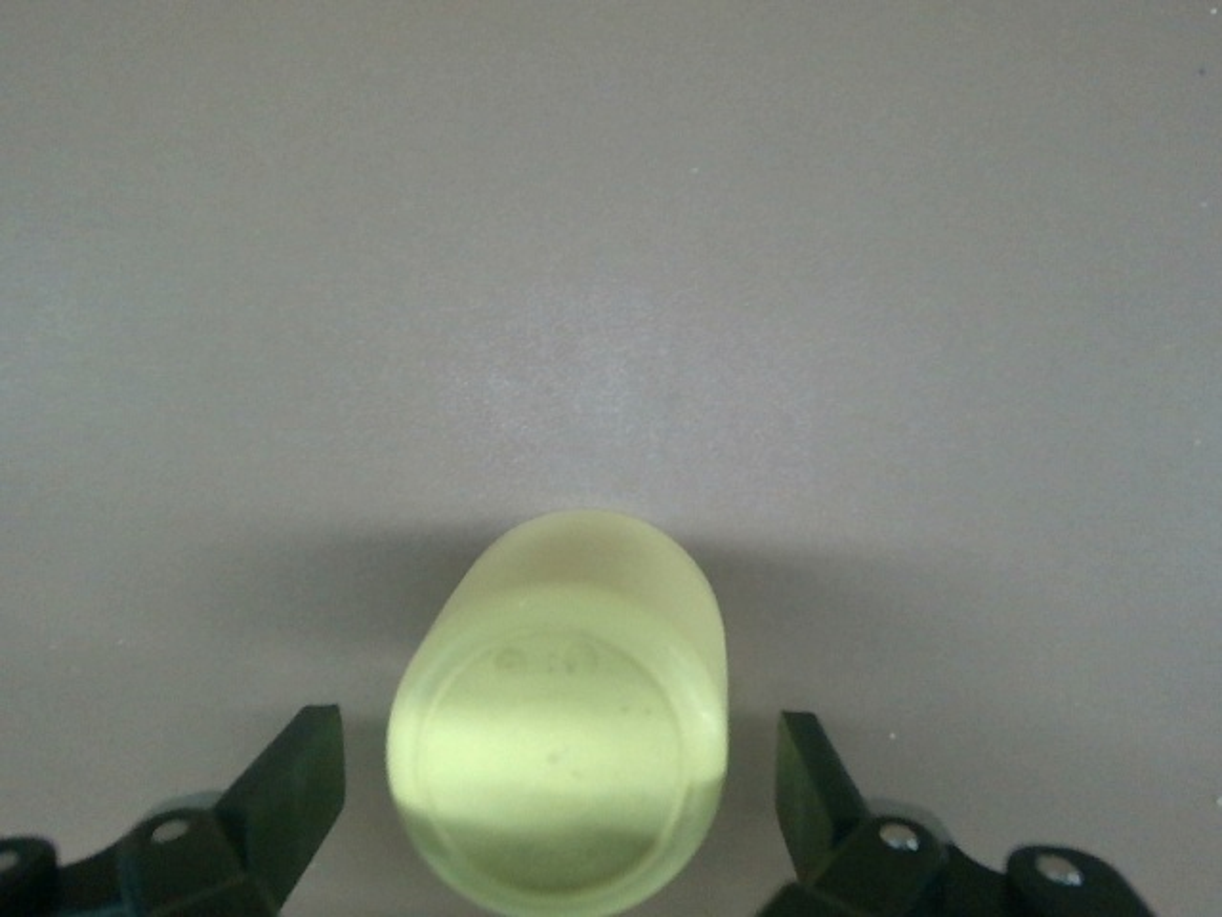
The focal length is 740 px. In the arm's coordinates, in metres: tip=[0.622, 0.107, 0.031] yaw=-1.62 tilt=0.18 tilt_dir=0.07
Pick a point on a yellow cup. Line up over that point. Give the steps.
Yellow cup: pixel (558, 734)
Spot straight below the gripper: (567, 730)
Gap right in the picture ≈ 0.002 m
Gap up in the picture ≈ 0.013 m
Picture right, in the arm's axes = (cos(yaw), sin(yaw)) = (cos(-1.62), sin(-1.62)) = (-0.049, -0.999)
Picture up, in the arm's axes = (-sin(yaw), cos(yaw)) = (0.999, -0.049)
Move = gap right × picture right + gap up × picture up = 0.002 × (-0.049, -0.999) + 0.013 × (0.999, -0.049) = (0.013, -0.003) m
Target = tip + move = (0.622, 0.107) + (0.013, -0.003) = (0.635, 0.104) m
Distance to move = √(0.013² + (-0.003)²) = 0.013 m
Lined up before moving (within 0.02 m)? 0.013 < 0.02, so yes
